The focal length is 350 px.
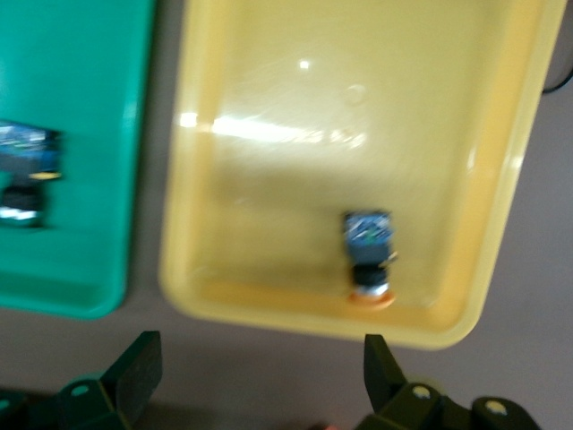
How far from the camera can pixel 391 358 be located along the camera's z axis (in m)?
0.125

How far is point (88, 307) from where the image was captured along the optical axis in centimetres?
29.0

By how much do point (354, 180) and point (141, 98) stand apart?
18.8 centimetres

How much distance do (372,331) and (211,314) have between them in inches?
5.35

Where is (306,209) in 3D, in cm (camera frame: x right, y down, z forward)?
(1.5, -0.6, 29.7)

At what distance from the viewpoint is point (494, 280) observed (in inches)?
12.22

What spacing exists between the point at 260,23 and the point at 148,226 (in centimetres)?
19.0

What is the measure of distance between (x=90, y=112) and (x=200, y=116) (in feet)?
0.318

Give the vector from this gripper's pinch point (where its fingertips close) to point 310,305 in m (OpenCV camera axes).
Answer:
(0.029, 0.017, 0.137)

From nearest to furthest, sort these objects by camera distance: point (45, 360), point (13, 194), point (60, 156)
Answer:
point (13, 194), point (60, 156), point (45, 360)

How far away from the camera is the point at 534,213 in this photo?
0.300m

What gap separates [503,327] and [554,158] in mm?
157

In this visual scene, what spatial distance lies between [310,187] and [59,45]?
23.0 centimetres

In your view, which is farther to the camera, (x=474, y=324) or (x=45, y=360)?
(x=45, y=360)

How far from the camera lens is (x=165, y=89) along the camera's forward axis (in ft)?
0.912

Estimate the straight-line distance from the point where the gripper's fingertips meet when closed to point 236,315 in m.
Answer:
0.129

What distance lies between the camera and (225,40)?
268 mm

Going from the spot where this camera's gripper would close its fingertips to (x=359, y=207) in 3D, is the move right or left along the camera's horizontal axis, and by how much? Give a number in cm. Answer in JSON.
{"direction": "right", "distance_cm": 7.1}

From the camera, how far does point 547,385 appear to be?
12.97 inches

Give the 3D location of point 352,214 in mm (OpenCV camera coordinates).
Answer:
(53, -2, 287)

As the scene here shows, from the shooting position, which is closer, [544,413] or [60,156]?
[60,156]

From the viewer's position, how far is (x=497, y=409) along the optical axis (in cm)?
9.4

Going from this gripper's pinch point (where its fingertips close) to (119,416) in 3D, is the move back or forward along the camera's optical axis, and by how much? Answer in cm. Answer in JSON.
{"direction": "back", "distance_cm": 7.5}

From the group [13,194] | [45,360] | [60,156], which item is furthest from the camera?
[45,360]

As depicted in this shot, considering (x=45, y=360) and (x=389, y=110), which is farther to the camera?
(x=45, y=360)

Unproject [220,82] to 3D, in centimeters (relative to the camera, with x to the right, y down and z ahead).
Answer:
(-5.4, -10.6, 27.5)

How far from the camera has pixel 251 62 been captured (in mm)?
274
